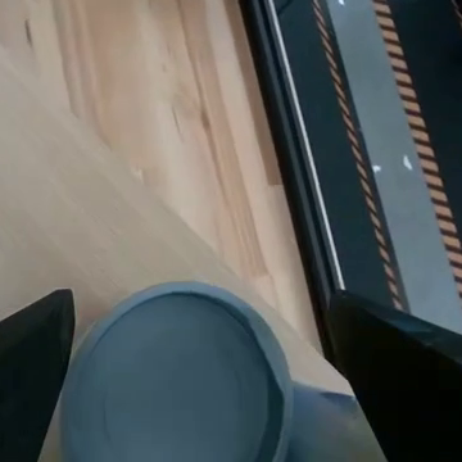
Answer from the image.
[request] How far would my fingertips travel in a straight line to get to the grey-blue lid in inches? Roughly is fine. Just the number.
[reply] 1
